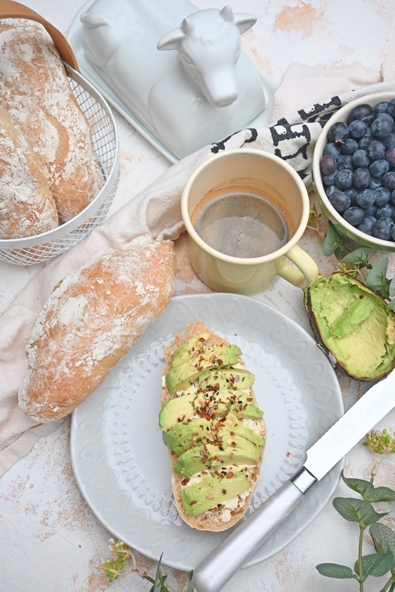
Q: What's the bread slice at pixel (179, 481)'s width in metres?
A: 0.070
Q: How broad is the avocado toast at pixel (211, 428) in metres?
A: 0.071
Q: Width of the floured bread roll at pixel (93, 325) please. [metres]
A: 0.070
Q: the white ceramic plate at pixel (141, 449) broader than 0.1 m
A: Yes
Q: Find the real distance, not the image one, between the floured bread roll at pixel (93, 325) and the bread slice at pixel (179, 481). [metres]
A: 0.129
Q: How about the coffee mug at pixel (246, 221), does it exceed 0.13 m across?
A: No
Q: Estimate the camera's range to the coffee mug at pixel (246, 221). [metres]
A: 0.607
